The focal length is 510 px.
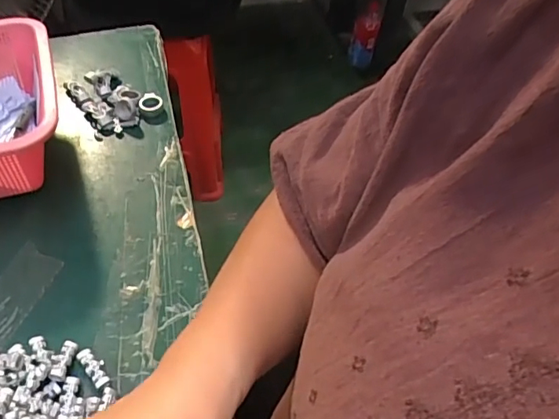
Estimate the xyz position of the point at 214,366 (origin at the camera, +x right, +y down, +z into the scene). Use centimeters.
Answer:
(-3.5, 8.4, 26.7)

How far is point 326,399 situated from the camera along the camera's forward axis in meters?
0.233

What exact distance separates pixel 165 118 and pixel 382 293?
0.364 meters

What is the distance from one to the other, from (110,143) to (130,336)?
219mm

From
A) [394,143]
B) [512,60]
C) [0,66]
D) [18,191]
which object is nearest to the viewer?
[512,60]

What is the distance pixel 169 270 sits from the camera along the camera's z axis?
39.2 centimetres

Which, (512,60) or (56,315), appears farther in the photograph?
(56,315)

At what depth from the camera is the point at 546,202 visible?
19.9 cm

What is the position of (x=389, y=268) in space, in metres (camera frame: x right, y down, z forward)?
(0.043, 0.025, 0.226)

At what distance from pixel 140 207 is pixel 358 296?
0.259m

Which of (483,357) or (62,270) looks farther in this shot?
(62,270)

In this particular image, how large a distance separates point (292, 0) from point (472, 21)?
2.197 m

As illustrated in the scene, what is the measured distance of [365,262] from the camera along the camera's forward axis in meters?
0.238

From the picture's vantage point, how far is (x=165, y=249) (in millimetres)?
407

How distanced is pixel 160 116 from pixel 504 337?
0.410 metres

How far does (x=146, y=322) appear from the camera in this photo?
0.358m

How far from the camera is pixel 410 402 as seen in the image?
0.659 feet

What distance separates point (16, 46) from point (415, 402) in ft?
1.617

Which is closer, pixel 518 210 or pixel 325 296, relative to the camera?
pixel 518 210

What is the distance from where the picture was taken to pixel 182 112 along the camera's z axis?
1.277 m

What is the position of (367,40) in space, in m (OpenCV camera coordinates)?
(0.284, -0.587, 1.896)

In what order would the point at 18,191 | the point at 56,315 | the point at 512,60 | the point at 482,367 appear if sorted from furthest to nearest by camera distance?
the point at 18,191
the point at 56,315
the point at 512,60
the point at 482,367

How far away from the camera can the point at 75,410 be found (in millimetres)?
297
